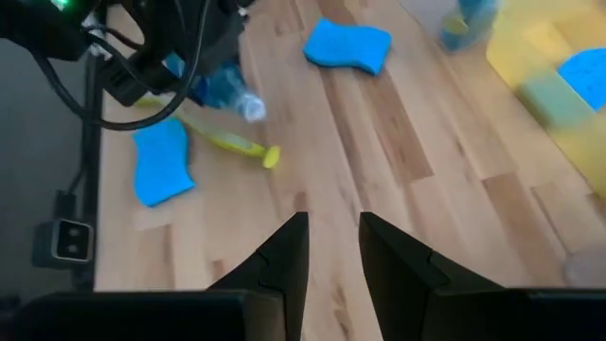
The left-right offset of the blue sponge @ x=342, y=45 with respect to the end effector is 3.3cm right.
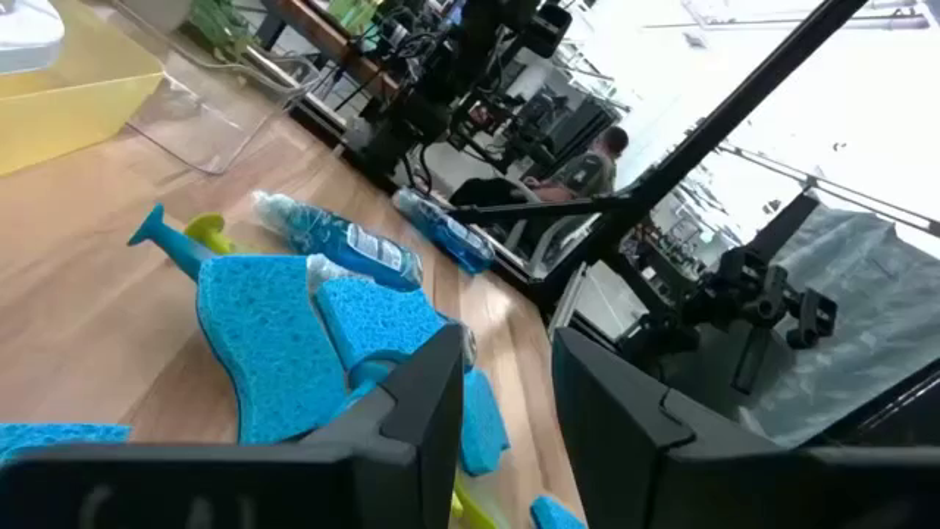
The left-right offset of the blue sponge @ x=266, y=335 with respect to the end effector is 12.5cm left.
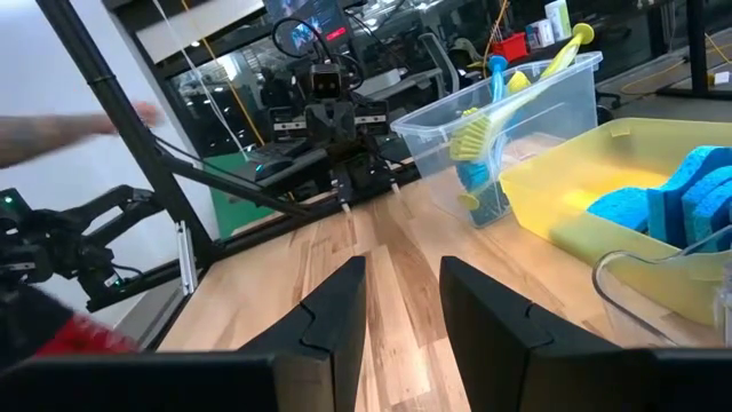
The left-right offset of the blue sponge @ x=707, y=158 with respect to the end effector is 24.8cm right.
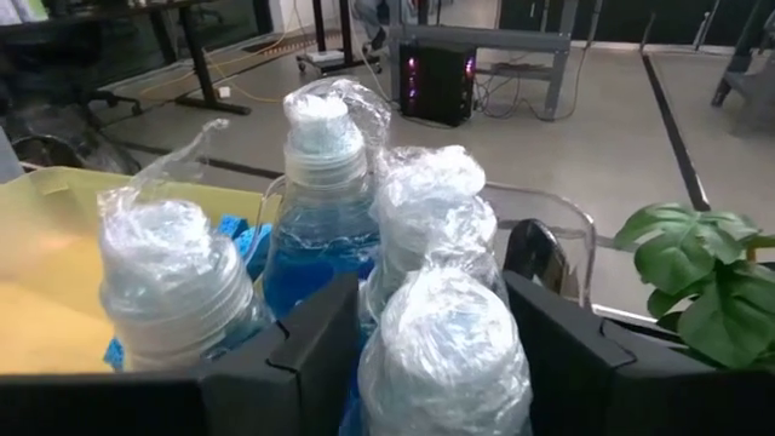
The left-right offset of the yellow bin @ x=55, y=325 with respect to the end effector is 25.4cm left.
